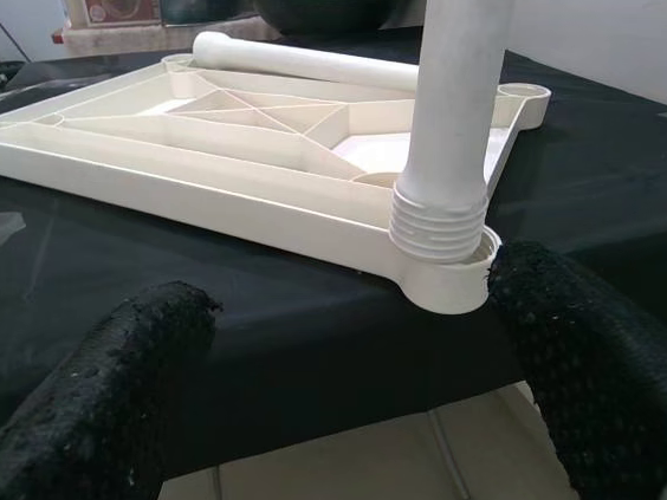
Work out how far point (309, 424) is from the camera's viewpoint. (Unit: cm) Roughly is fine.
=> Around 32 centimetres.
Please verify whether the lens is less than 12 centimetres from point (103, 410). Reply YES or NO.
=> YES.
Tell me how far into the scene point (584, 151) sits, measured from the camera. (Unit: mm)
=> Around 476 millimetres.
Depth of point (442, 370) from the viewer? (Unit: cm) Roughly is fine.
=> Around 32 centimetres.
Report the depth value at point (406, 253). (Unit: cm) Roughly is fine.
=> Around 27 centimetres.
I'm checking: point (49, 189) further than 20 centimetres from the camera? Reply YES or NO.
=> YES.
